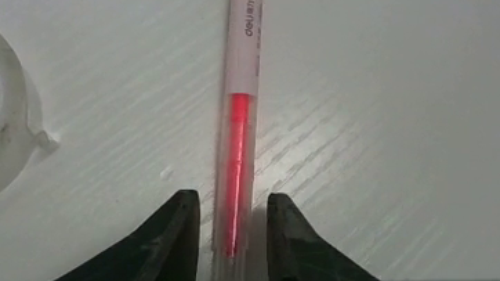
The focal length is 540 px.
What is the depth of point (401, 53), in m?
0.175
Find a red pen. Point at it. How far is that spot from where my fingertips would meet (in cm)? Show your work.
Where the fingertips would meet: pixel (231, 203), depth: about 14.9 cm
Red pen: pixel (243, 32), depth: about 16.6 cm
Forward = object depth - fingertip depth = 16.6 - 14.9 = 1.7 cm
Right of the fingertips: about 0.3 cm
Down from the fingertips: about -5.1 cm
Distance = sqrt(forward^2 + right^2 + down^2) = sqrt(1.7^2 + 0.3^2 + (-5.1)^2) = 5.4 cm
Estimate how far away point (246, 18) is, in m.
0.167
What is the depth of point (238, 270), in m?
0.149
